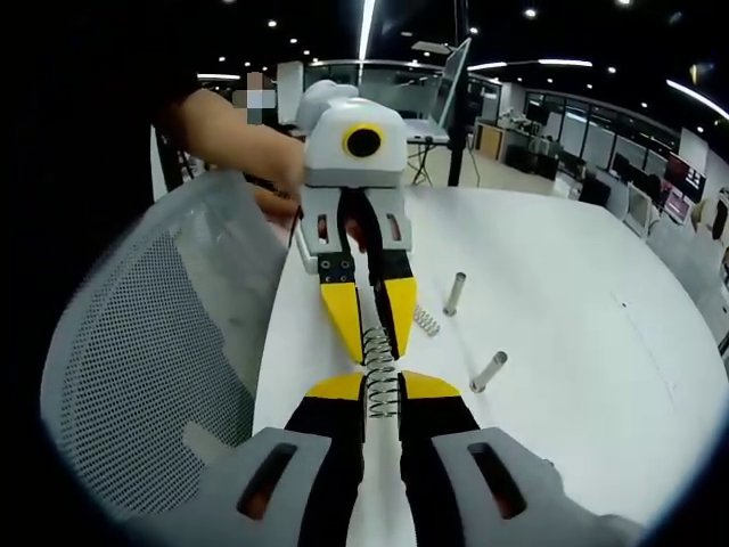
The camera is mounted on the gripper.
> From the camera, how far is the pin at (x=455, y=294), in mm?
255
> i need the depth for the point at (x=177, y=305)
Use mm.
172
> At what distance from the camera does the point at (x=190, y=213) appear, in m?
0.211
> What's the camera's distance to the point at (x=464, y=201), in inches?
21.7
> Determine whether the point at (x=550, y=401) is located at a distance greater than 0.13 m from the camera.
yep
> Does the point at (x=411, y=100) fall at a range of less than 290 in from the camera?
yep
